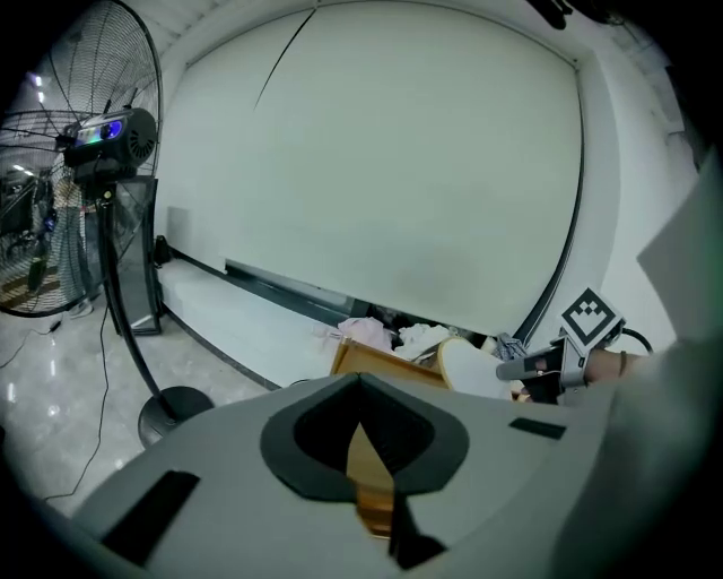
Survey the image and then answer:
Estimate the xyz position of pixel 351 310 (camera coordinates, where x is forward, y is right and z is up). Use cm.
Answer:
(82.0, -2.4, -9.1)

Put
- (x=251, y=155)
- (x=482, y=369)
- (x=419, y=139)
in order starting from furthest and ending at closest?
(x=251, y=155) → (x=419, y=139) → (x=482, y=369)

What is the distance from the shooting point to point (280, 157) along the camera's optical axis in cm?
61.9

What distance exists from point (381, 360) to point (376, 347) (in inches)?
14.47

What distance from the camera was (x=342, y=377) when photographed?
0.318 feet

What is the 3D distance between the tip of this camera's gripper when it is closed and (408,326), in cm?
99.6

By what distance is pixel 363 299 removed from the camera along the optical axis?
776 millimetres

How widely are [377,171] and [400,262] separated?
383mm

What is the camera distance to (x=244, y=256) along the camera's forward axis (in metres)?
0.80

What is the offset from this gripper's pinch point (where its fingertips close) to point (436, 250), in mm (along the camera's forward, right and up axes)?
(542, 320, 223)

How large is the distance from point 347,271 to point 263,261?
0.44 m

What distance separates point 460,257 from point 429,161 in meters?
0.41

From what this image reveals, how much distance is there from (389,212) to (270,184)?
0.56 meters

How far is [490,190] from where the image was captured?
525 mm

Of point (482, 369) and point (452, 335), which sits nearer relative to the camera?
point (482, 369)

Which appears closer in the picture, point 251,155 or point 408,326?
point 251,155

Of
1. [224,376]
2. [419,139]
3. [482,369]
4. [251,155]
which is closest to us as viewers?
[482,369]

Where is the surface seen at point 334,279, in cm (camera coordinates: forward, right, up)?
(76.4, -9.9, 5.3)

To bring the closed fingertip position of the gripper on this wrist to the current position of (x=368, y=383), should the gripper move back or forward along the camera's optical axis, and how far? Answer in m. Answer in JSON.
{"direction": "back", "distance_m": 0.020}

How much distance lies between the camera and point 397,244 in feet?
2.20

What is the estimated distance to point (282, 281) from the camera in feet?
3.58

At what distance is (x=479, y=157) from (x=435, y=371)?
801 mm

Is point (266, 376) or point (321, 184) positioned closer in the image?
point (321, 184)

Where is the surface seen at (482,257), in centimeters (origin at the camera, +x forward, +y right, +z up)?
(62.6, 54.0, 14.8)

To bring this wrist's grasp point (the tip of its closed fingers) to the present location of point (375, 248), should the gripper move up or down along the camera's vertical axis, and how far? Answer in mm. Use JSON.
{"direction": "up", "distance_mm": 233}

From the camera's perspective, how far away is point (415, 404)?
0.217 feet

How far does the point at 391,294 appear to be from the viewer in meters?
0.75
